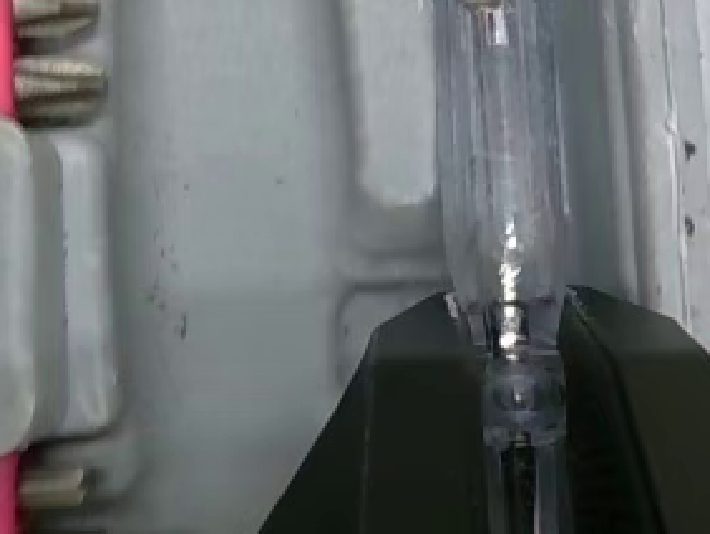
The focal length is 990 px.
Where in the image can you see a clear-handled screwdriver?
[487,102]

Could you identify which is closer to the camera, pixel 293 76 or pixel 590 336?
pixel 590 336

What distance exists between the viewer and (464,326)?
0.094 meters

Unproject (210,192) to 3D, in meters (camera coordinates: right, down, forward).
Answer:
(-0.015, -0.008, 0.107)

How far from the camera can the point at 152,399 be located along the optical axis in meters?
0.105

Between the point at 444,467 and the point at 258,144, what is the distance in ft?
0.165

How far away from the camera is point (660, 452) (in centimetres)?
6.8

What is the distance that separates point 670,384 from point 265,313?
47mm

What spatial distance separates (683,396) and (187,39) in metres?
0.064

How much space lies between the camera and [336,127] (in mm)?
106

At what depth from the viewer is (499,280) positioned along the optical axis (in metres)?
0.099

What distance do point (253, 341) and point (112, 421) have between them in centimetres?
1.7

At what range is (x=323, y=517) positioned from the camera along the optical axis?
6.8 cm

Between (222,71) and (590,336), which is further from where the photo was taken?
(222,71)

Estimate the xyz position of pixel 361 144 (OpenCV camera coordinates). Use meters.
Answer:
(0.001, -0.013, 0.102)

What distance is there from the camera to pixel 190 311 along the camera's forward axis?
0.348 feet

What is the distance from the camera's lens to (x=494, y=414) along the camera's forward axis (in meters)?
0.094
